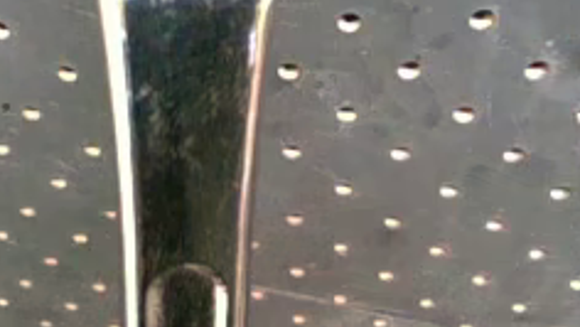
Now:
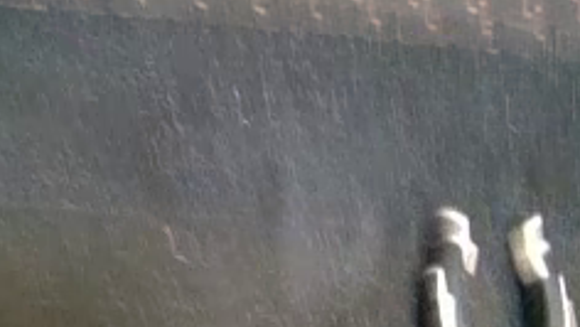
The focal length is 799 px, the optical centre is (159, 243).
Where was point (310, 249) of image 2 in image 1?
out of view
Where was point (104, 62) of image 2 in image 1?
out of view
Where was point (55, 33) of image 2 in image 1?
out of view
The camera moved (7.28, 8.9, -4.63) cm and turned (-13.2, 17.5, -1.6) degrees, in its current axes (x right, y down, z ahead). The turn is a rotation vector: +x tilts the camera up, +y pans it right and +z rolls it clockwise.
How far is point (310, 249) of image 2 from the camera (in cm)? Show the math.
Match in image 1: out of view, so can't triangulate
Depth: about 32.6 cm
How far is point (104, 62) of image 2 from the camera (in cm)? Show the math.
Match in image 1: out of view, so can't triangulate
Depth: about 34.3 cm
